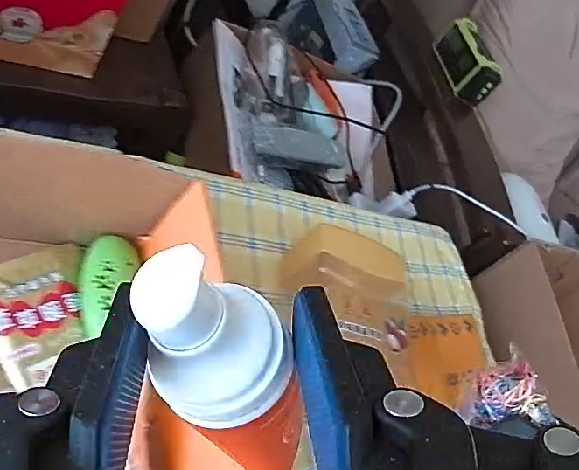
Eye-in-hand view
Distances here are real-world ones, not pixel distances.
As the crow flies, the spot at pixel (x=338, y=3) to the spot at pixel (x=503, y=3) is 35 cm.
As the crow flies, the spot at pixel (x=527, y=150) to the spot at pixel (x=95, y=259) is 109 cm.
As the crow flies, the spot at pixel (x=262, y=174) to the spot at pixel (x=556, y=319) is 42 cm.
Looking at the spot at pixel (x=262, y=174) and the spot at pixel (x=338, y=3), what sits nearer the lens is the spot at pixel (x=262, y=174).
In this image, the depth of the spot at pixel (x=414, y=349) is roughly 44 cm.
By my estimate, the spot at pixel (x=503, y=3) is 95 cm from the camera.
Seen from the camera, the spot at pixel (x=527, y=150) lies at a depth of 114 cm.
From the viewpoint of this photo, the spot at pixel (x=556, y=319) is 54 cm away.
